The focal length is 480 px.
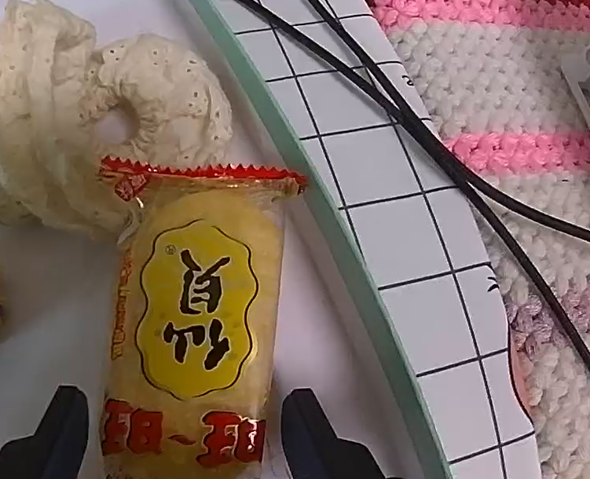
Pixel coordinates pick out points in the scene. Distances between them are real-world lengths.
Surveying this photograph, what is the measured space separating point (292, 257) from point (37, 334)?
0.281 ft

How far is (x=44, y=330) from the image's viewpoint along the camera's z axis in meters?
0.136

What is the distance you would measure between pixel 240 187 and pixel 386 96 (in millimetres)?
84

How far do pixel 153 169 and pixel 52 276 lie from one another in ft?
0.180

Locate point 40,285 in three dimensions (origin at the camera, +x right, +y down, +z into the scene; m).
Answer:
(-0.083, 0.015, 0.142)

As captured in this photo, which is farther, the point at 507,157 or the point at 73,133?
the point at 507,157

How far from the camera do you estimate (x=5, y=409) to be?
0.411 feet

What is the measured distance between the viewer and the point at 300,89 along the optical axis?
18.0 centimetres

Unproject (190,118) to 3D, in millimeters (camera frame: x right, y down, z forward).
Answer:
(-33, -39, 150)

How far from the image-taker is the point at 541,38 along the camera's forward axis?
0.696 feet

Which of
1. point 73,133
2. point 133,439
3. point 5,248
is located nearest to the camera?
point 133,439

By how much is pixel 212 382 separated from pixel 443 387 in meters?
0.076

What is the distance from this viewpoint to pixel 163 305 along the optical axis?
109 millimetres

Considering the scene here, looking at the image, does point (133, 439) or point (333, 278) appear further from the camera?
point (333, 278)

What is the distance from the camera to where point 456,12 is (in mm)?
206

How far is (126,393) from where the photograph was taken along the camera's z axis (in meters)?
0.103

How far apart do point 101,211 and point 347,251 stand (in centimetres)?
6.9

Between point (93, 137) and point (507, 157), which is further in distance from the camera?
point (507, 157)

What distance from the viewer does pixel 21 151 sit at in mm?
120

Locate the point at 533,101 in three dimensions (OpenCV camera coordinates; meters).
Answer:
(0.114, -0.063, 0.199)

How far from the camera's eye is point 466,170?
16.0cm

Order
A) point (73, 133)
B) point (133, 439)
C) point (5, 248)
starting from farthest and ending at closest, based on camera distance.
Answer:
point (5, 248) → point (73, 133) → point (133, 439)

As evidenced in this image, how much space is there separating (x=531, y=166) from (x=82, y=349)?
0.185 m
